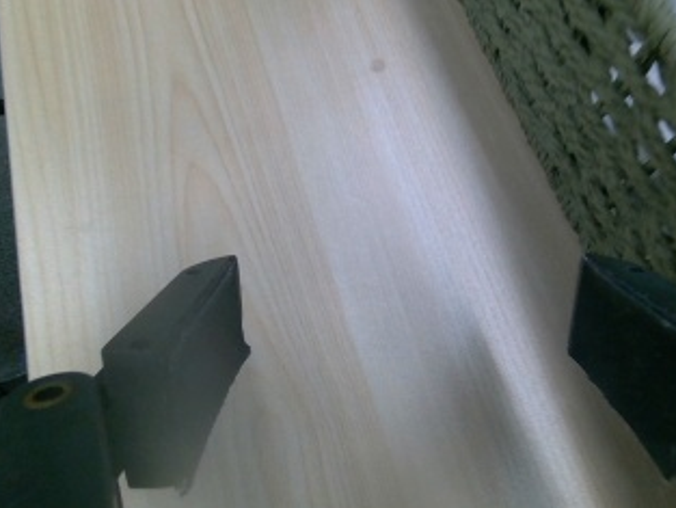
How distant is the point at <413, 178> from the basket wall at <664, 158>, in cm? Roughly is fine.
8
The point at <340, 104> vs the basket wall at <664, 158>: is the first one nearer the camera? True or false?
False
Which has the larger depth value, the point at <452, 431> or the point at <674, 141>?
point at <452, 431>
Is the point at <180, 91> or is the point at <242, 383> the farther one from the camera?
point at <180, 91>
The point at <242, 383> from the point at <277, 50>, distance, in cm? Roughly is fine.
13
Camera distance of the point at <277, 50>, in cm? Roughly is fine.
19
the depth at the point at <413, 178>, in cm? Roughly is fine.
17
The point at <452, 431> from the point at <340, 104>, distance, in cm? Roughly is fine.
12
